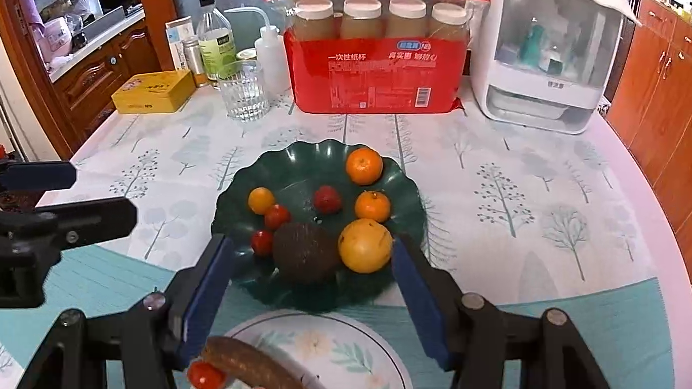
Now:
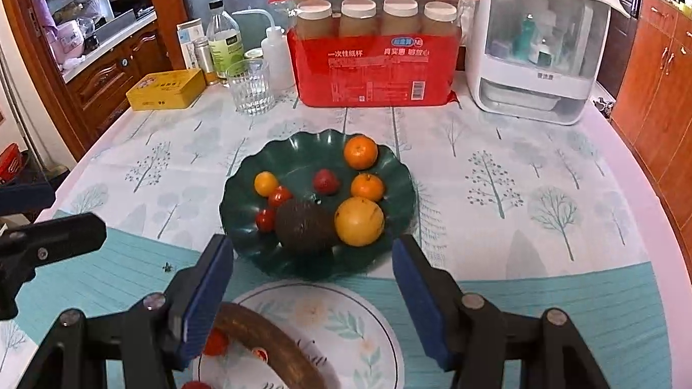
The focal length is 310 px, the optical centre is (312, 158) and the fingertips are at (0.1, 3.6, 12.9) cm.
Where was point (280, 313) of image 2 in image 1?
[280, 345]
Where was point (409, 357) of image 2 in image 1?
out of view
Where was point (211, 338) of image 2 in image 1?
[207, 375]
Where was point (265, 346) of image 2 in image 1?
[266, 384]
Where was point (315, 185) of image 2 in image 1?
[315, 203]
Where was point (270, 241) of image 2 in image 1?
[266, 266]
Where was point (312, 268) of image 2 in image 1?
[314, 297]
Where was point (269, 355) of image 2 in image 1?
out of view
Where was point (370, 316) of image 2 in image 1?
[379, 349]
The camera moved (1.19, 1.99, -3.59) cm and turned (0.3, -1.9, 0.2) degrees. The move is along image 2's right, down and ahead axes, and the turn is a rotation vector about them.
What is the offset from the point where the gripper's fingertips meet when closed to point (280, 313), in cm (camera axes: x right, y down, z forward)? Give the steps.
In image 1: (280, 345)
Lens distortion: too large to triangulate
Depth by eye ≈ 29.1 cm
Right of the camera ≈ -3.3 cm
Down from the camera ≈ 16.0 cm
Offset = (right, down, depth) − fingertips = (-3.3, 16.0, 29.1) − (0.1, 3.6, 12.9) = (-3.4, 12.4, 16.2) cm
Would the fingertips close on that exact spot? no
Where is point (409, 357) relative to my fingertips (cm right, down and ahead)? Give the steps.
In image 1: out of view, so can't triangulate
Depth by eye ≈ 23.9 cm
Right of the camera ≈ 9.2 cm
Down from the camera ≈ 18.9 cm
Offset = (right, down, depth) − fingertips = (9.2, 18.9, 23.9) − (0.1, 3.6, 12.9) = (9.1, 15.3, 11.0) cm
Would the fingertips close on that exact spot? no
